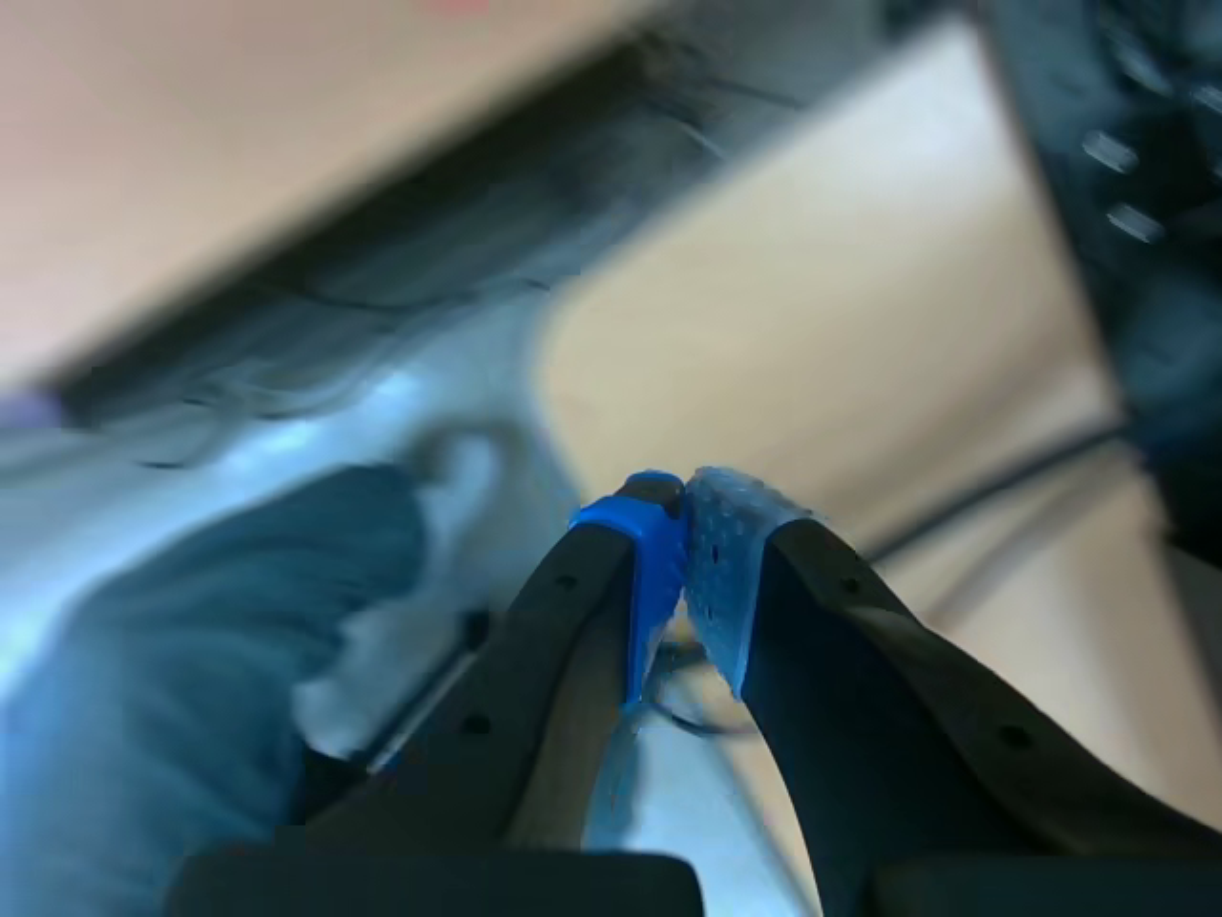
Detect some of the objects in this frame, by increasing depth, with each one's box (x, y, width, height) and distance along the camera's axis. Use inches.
- black cable: [861, 395, 361, 170], 13.0 in
- black cable: [642, 644, 116, 95], 14.0 in

